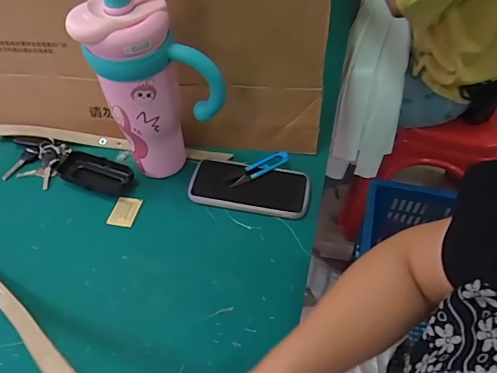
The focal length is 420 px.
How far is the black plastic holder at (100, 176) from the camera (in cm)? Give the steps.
Edge pixels: (63, 161), (128, 184)
Physical size across the view ≈ 10.4 cm
Size in pixels = sqrt((128 - 63)^2 + (184 - 161)^2) = 69 px
Depth = focal length * physical size / size in pixels = 420 * 10.4 / 69 = 63.3 cm
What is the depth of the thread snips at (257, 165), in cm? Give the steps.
Edge pixels: (230, 185), (288, 159)
Physical size across the view ≈ 9.5 cm
Size in pixels = sqrt((288 - 230)^2 + (185 - 159)^2) = 64 px
Depth = focal length * physical size / size in pixels = 420 * 9.5 / 64 = 62.3 cm
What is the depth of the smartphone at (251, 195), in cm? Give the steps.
Edge pixels: (190, 178), (309, 197)
Physical size across the view ≈ 17.7 cm
Size in pixels = sqrt((309 - 190)^2 + (197 - 178)^2) = 121 px
Depth = focal length * physical size / size in pixels = 420 * 17.7 / 121 = 61.4 cm
